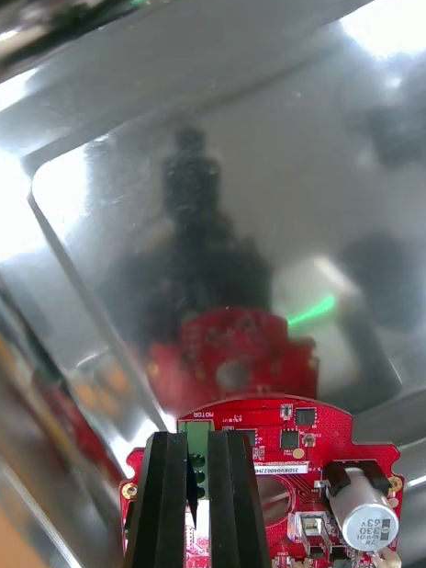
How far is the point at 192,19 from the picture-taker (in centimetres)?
11.1

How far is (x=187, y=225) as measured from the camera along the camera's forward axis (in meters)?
0.129

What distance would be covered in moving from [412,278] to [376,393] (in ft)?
0.168

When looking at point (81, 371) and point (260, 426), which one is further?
point (81, 371)

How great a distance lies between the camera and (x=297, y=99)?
0.119m

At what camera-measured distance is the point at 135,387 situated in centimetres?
14.7

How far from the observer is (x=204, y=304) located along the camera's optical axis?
13.8cm

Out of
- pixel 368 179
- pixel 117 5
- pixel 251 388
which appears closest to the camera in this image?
pixel 117 5

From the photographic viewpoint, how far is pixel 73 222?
0.127m

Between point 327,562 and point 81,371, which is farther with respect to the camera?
point 81,371

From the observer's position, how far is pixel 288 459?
121 millimetres

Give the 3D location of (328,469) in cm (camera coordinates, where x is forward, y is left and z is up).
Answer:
(12.1, -3.8, -6.1)

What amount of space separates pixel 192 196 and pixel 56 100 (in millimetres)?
54

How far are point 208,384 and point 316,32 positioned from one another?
13.2cm

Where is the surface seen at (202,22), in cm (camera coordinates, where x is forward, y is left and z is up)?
(11.1, 0.3, 8.3)

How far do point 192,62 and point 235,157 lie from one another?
0.108 feet

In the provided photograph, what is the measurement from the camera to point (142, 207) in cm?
12.6

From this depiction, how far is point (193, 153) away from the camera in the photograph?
0.401 feet

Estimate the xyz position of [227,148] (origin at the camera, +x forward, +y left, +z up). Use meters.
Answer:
(0.122, -0.005, 0.046)

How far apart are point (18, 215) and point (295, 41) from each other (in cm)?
11.0

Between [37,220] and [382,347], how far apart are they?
142 mm

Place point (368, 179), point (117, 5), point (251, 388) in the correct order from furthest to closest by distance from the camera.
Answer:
point (251, 388) > point (368, 179) > point (117, 5)
